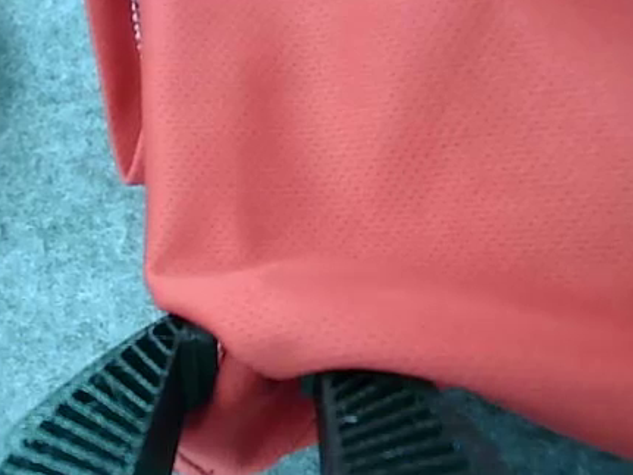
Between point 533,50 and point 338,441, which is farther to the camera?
point 533,50

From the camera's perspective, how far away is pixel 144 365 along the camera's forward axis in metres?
0.109

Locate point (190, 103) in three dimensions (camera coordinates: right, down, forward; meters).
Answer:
(-0.023, -0.024, 0.120)

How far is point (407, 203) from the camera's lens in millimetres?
115

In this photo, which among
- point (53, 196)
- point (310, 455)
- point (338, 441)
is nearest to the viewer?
point (338, 441)

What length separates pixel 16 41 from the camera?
0.166 meters

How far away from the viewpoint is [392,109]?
4.54 inches

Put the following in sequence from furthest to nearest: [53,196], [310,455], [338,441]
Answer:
[53,196], [310,455], [338,441]

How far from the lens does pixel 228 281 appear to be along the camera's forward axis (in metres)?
0.114

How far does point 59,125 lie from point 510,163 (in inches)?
4.24

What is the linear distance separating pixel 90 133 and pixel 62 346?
0.170 ft

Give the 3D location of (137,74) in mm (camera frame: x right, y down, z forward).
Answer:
(-39, -36, 143)

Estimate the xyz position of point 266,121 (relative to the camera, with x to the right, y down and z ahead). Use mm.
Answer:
(-9, -21, 120)

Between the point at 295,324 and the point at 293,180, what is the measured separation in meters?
0.026

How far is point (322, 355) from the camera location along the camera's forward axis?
0.350ft

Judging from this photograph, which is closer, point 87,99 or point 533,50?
point 533,50

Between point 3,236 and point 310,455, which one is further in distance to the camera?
point 3,236

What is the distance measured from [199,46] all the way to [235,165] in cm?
2.4

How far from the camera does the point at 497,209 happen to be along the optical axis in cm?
11.3

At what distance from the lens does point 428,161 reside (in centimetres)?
11.5

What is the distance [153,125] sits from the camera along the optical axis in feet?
0.400

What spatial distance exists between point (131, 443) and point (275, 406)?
35mm

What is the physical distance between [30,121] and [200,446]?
0.307ft
